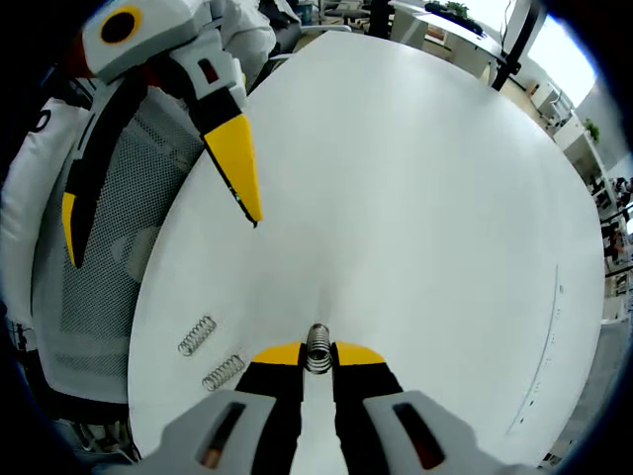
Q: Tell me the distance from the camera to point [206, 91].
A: The image puts point [206, 91] at a depth of 7.1 cm.
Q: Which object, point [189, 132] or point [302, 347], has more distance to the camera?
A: Comparing point [302, 347] and point [189, 132], the more distant object is point [189, 132].
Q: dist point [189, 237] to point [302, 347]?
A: Taking depth into account, point [189, 237] and point [302, 347] are 17.2 cm apart.
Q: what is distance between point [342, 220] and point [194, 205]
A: From point [342, 220] to point [194, 205] it is 16.5 cm.
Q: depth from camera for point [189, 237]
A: The camera is separated from point [189, 237] by 19.3 cm.
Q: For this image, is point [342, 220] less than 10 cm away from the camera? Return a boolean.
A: False
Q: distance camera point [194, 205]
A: The camera depth at point [194, 205] is 20.2 cm.
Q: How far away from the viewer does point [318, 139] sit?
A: The distance between the lens and point [318, 139] is 21.8 cm.
